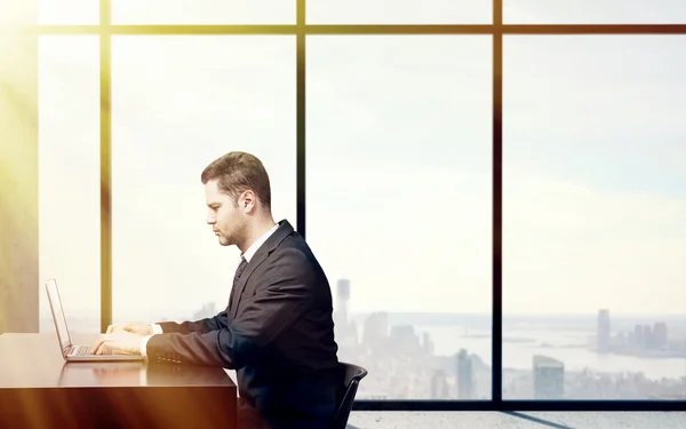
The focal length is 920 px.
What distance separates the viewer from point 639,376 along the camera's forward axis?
15.3ft

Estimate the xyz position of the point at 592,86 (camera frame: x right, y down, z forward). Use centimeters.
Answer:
(126, -65, 464)

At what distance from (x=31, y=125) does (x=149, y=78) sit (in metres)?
0.62

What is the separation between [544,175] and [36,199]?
2.54 meters

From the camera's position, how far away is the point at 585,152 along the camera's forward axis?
15.3ft

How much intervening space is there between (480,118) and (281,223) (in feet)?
7.15

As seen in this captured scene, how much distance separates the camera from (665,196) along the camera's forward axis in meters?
4.68

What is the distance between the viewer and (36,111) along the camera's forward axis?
4.52 m

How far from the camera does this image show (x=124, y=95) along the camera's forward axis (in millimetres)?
4543

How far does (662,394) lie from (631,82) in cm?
161

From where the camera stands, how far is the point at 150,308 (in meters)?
4.51

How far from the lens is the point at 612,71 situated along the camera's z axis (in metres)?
4.66

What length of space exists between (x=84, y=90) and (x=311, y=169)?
1.19 metres

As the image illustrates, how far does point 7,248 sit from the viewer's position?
4.55 m

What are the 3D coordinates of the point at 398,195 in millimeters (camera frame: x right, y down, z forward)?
(277, -97, 4590)

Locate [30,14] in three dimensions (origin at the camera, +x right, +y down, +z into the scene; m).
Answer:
(-1.55, -0.99, 4.54)

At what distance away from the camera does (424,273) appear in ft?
15.0

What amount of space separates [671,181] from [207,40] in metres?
2.45
